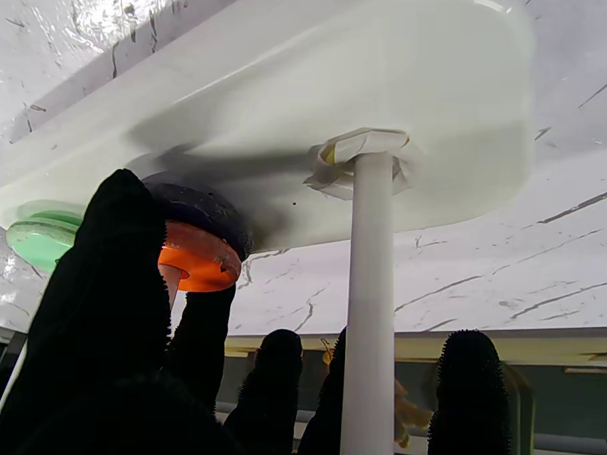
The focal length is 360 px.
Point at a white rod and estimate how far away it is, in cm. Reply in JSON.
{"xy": [368, 381], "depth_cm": 7.8}
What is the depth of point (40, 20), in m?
0.115
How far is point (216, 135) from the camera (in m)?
0.101
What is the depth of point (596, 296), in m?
0.223
